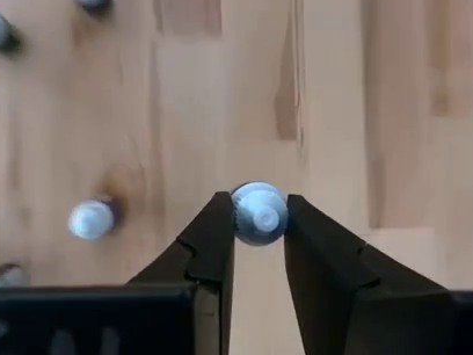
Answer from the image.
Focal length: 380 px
> Let's figure out how wide the small white-capped bottle at x=93, y=215 is.
2.3 centimetres.
